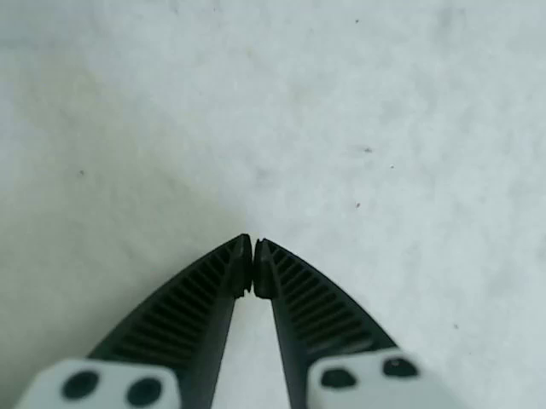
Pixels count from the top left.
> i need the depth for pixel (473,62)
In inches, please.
6.2 in from the camera.
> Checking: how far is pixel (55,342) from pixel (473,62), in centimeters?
Straight line: 19.1 cm.
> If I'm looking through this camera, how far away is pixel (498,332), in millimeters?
Roughly 146 mm.
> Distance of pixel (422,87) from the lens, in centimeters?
Depth: 15.4 cm.
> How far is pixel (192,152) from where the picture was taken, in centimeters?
About 14.5 cm from the camera.
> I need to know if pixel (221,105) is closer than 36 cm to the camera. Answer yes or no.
Yes.
